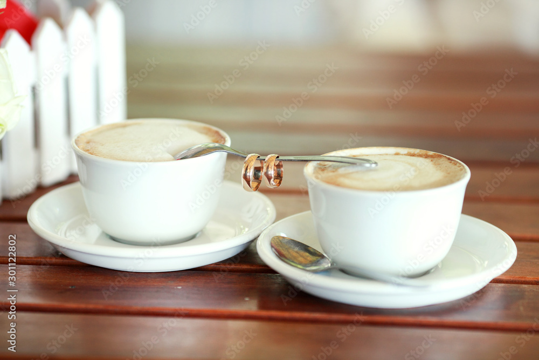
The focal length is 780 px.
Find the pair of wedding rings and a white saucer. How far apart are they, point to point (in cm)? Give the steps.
Pair of wedding rings: at (261, 171), depth ≈ 48.8 cm
White saucer: at (442, 282), depth ≈ 41.3 cm
Offset in the image plane ≈ 11.4 cm
Depth offset = 48.8 - 41.3 = 7.5 cm
Straight-line distance = √(offset in the image plane² + depth offset²) = √(11.4² + 7.5²) = 13.6 cm
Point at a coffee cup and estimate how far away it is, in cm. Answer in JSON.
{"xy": [387, 208], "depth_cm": 41.7}
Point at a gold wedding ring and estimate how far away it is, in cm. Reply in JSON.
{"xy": [251, 172], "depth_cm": 48.5}
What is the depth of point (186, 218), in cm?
49.5
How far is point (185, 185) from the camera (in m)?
0.48
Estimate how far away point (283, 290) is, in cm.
45.2
